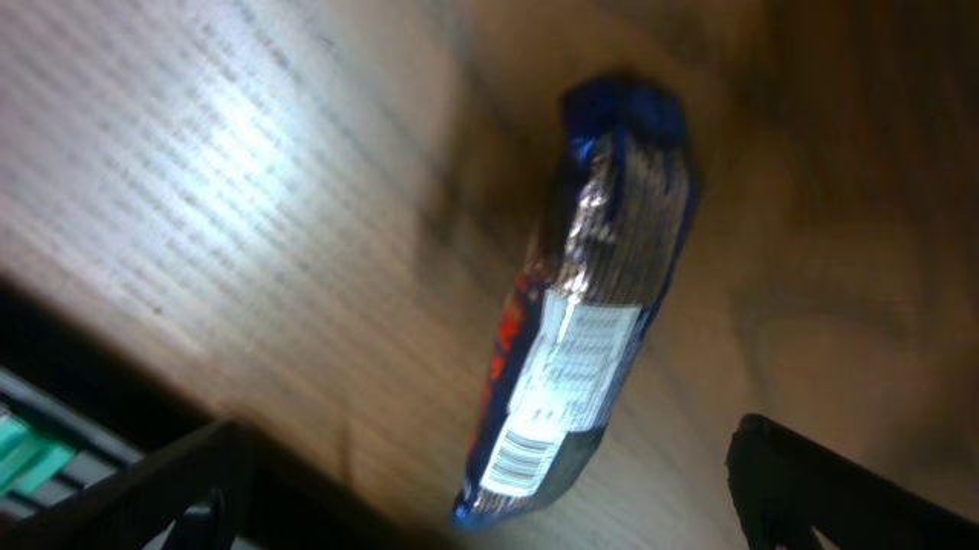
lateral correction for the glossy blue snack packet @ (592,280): right
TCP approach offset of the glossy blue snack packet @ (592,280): 3.2 centimeters
